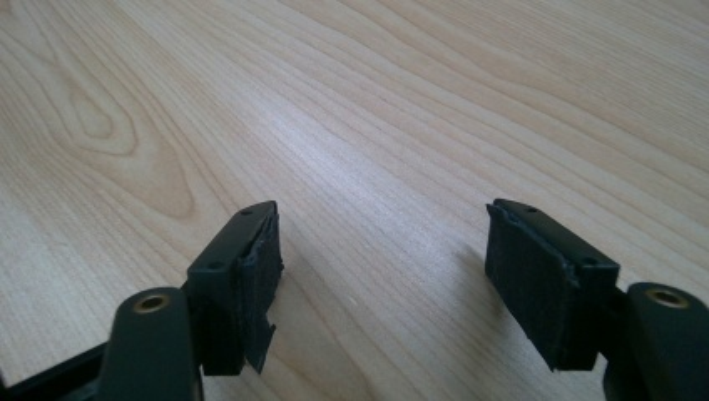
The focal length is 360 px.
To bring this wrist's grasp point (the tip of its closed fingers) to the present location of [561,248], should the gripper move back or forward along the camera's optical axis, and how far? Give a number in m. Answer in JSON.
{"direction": "back", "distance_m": 0.046}

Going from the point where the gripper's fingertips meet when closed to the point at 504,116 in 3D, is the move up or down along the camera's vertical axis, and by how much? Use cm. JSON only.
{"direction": "up", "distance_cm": 3.9}

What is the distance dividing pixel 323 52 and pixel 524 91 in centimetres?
8.5

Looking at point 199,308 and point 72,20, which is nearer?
point 199,308

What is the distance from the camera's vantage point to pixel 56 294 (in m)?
0.10

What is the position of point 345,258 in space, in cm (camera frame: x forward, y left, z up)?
(10.9, 0.3, -1.7)

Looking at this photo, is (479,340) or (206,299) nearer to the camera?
(206,299)

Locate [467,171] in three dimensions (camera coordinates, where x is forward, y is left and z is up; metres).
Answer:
(0.125, -0.039, 0.010)

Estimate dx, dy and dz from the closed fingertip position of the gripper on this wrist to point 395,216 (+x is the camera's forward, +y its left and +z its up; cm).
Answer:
(0.4, -0.4, 0.1)

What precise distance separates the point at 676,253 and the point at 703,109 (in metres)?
0.07

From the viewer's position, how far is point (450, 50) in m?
0.16

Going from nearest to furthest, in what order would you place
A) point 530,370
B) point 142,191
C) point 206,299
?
point 206,299, point 530,370, point 142,191

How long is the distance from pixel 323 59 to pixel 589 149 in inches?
4.30

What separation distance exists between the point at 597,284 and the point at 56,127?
17.3 centimetres

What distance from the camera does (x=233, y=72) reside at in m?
0.15

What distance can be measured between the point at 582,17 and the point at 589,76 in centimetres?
4.1

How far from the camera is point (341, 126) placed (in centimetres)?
13.5

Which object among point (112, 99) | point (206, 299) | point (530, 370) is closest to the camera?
point (206, 299)

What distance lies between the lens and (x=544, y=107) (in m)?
0.14

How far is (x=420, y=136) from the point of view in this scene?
0.13 m

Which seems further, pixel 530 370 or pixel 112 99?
pixel 112 99

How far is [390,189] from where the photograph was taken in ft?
0.40

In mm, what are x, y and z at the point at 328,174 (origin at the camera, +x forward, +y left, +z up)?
(124, 9, 9)

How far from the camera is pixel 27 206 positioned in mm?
116

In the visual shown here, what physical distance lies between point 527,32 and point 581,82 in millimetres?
35

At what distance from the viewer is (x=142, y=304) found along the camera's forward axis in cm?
6.2

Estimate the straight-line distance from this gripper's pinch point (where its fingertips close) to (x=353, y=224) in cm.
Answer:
0.9
